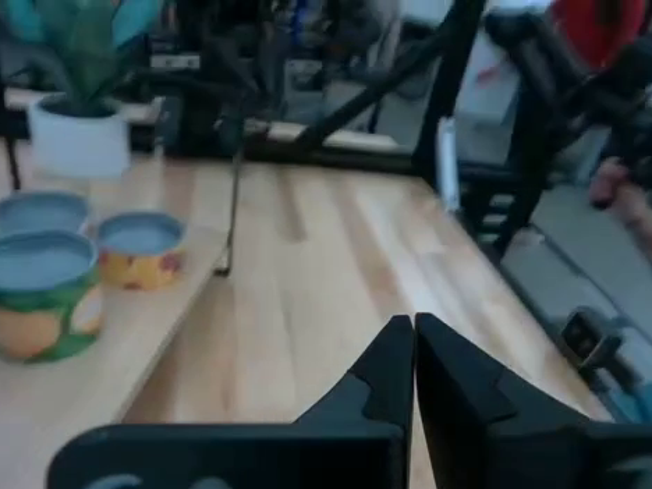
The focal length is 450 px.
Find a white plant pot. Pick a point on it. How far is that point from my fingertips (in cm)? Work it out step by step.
Where the fingertips would meet: pixel (412, 335), depth ≈ 11.0 cm
White plant pot: pixel (80, 145), depth ≈ 51.3 cm
Ahead = object depth - fingertip depth = 51.3 - 11.0 = 40.3 cm
Right of the fingertips ≈ -34.3 cm
Down from the fingertips ≈ -14.6 cm
Straight-line distance = √(ahead² + right² + down²) = √(40.3² + (-34.3)² + (-14.6)²) = 54.9 cm
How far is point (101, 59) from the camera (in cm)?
49.2
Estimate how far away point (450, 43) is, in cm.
69.1
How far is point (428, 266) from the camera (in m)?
0.549
